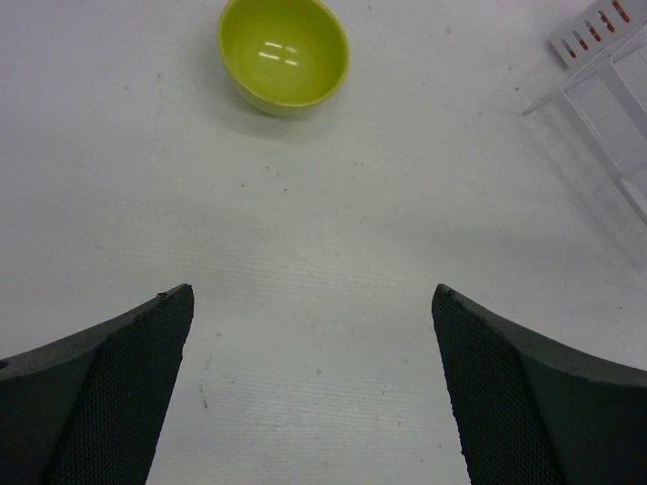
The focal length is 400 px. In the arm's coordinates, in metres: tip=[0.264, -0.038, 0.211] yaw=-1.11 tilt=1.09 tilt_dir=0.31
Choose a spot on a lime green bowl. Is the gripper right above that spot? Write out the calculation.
Lime green bowl: at (285, 51)
Spot straight below the gripper: (250, 325)
Offset right in the picture ≈ 0.015 m
Offset up in the picture ≈ 0.247 m
Picture right, in the arm's axes = (cos(yaw), sin(yaw)) = (cos(-1.11), sin(-1.11)) = (0.445, -0.896)
Picture up, in the arm's axes = (-sin(yaw), cos(yaw)) = (0.896, 0.445)
Move = offset right × picture right + offset up × picture up = 0.015 × (0.445, -0.896) + 0.247 × (0.896, 0.445) = (0.228, 0.096) m
Goal = tip + move = (0.264, -0.038) + (0.228, 0.096) = (0.492, 0.058) m
Length of the move = √(0.228² + 0.096²) = 0.247 m
Lined up (within 0.02 m)? 0.247 ≥ 0.02, so no
